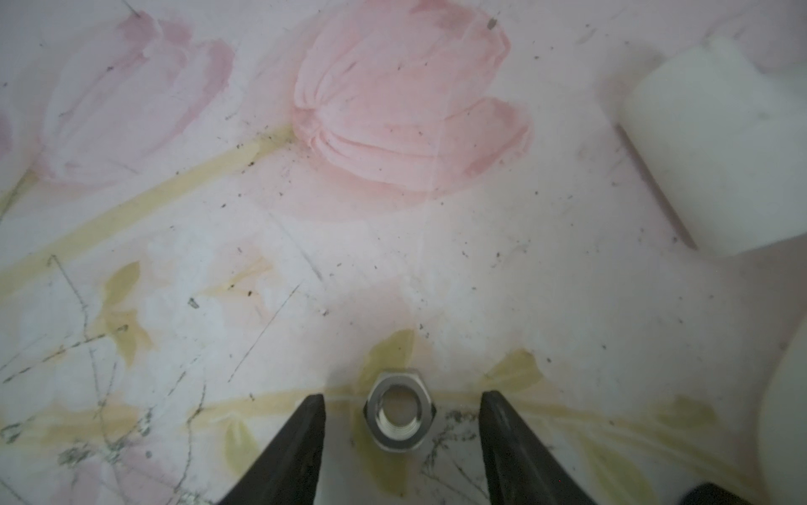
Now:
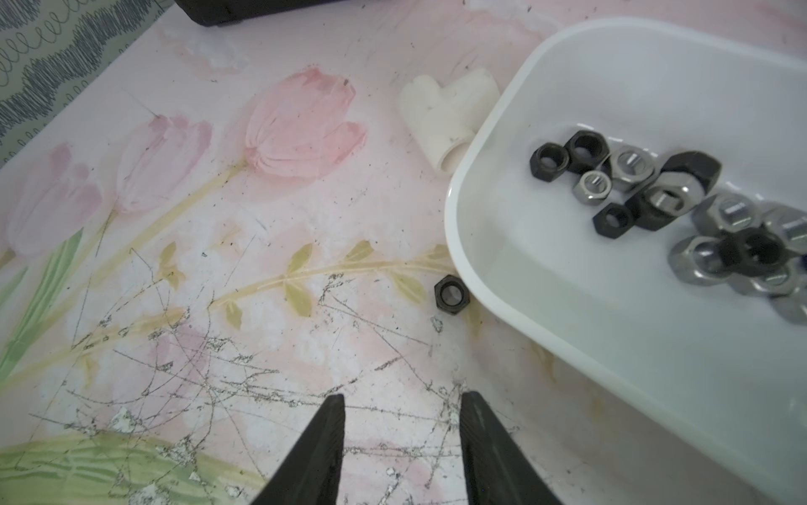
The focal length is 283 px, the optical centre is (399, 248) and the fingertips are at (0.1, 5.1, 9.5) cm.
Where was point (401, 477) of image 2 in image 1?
out of view
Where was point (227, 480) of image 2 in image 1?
out of view
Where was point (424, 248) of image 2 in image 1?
[650, 397]
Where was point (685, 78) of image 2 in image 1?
out of view
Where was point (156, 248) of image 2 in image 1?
[100, 268]
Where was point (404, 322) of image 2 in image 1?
out of view
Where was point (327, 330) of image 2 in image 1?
out of view
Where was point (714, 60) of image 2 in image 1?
out of view
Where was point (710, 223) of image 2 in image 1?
out of view
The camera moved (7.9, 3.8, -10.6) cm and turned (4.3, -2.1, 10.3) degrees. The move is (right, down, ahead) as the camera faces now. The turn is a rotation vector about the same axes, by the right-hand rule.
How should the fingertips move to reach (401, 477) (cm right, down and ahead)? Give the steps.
Match in image 1: out of view, so can't triangulate
Estimated depth ≈ 15.9 cm
Right of the camera ≈ 0.1 cm
Down from the camera ≈ 12.0 cm
Offset = (right, down, depth) - fingertips = (0.1, 12.0, 15.9) - (0.1, 5.1, 9.5) = (0.0, 6.9, 6.4) cm
Between the fingers? no
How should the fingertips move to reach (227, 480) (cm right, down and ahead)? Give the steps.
Match in image 1: out of view, so can't triangulate
Estimated depth ≈ 17.1 cm
Right of the camera ≈ -10.4 cm
Down from the camera ≈ 13.1 cm
Offset = (right, down, depth) - fingertips = (-10.4, 13.1, 17.1) - (0.1, 5.1, 9.5) = (-10.5, 8.0, 7.6) cm
Between the fingers? no
